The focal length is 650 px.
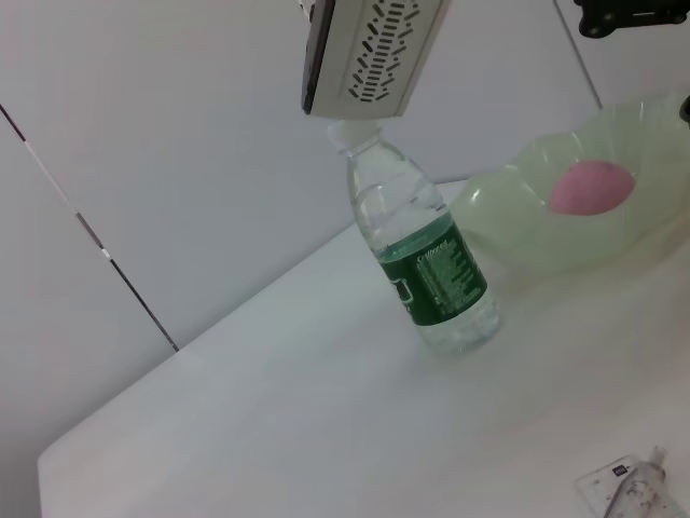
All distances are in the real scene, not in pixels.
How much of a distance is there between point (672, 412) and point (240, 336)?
0.539m

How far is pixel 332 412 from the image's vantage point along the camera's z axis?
0.474 metres

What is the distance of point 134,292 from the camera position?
83.6 cm

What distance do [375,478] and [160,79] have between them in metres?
0.624

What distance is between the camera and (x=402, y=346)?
51.1 centimetres

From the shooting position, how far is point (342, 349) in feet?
1.868

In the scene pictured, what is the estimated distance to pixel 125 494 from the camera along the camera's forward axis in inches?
21.20

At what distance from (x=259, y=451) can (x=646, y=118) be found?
15.99 inches

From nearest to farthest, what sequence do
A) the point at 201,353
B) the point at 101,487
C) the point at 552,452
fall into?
the point at 552,452
the point at 101,487
the point at 201,353

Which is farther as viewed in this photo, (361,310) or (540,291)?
(361,310)

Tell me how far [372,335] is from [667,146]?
280 mm

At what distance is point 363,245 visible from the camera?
0.833m

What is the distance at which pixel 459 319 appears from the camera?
43.9 centimetres

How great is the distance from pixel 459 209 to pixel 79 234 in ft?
1.569

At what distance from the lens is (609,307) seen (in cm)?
40.7

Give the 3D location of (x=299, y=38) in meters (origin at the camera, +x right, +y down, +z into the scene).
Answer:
(-0.072, -0.304, 0.898)

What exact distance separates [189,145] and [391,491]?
0.608 metres

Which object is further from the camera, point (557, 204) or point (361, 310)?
point (361, 310)

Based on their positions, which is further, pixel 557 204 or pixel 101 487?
pixel 101 487

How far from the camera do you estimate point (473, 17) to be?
675 millimetres

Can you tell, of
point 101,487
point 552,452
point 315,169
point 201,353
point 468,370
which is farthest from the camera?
point 315,169

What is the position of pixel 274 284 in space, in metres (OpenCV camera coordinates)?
(-0.106, 0.032, 0.890)

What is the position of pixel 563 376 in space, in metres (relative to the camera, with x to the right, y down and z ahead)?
(0.118, 0.065, 0.368)
